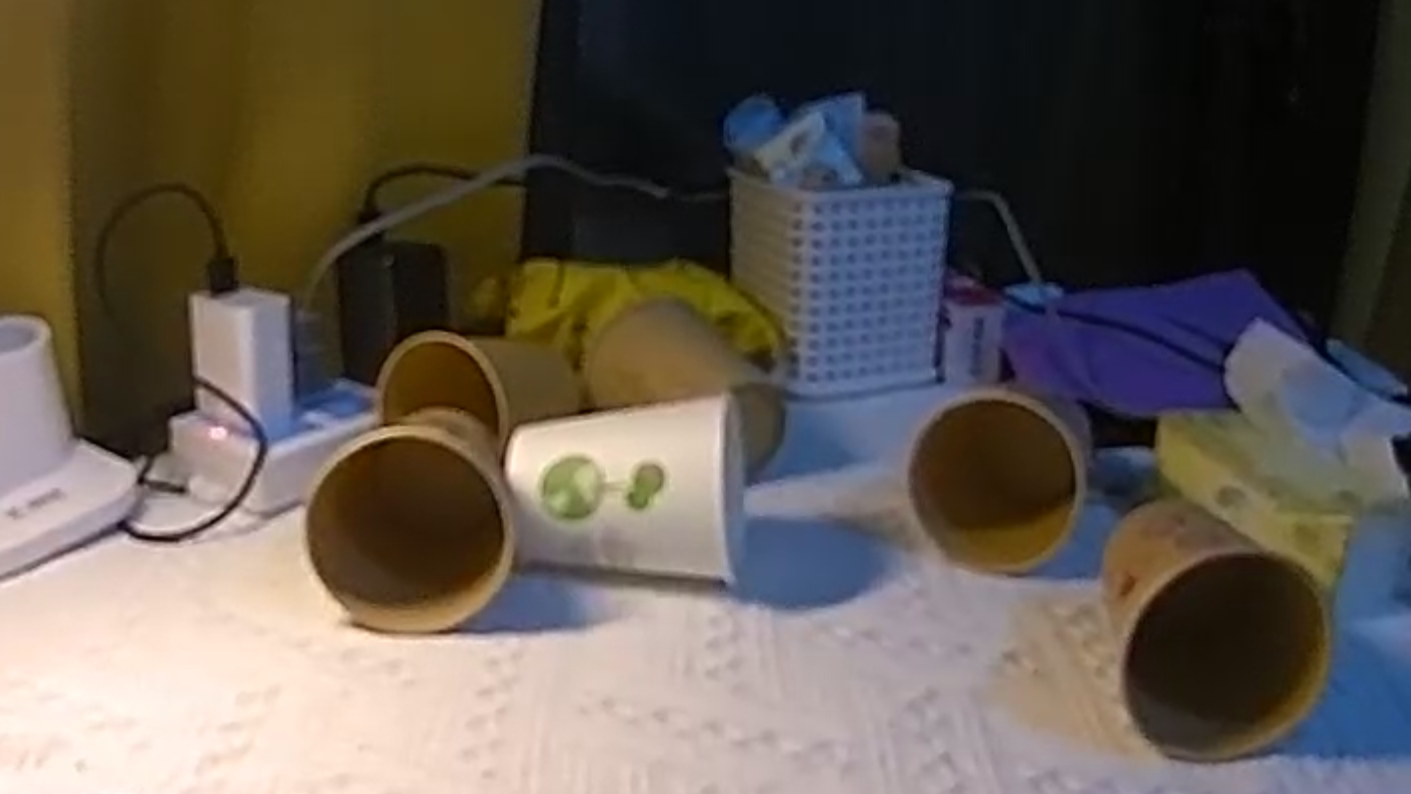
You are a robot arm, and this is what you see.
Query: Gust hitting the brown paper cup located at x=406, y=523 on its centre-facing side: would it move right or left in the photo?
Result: left
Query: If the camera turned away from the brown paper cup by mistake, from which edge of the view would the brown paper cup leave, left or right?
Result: left
